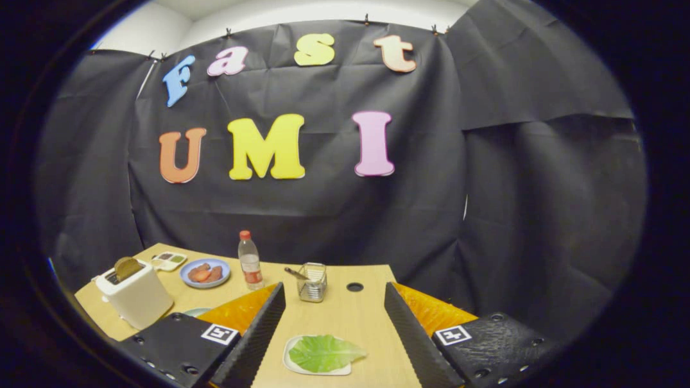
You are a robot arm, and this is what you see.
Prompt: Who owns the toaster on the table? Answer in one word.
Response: Unknown

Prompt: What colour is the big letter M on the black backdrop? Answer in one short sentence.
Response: The letter M is yellow.

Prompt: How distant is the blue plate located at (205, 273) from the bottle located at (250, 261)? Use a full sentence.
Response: The 3D distance between the bottle located at (250, 261) and the blue plate located at (205, 273) comes to 25.0 cm.

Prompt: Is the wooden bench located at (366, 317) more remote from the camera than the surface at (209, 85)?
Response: No

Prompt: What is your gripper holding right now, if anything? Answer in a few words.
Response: Nothing, it's empty.

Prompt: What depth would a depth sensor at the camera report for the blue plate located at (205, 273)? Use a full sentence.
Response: The camera depth at the blue plate located at (205, 273) is 57.4 cm.

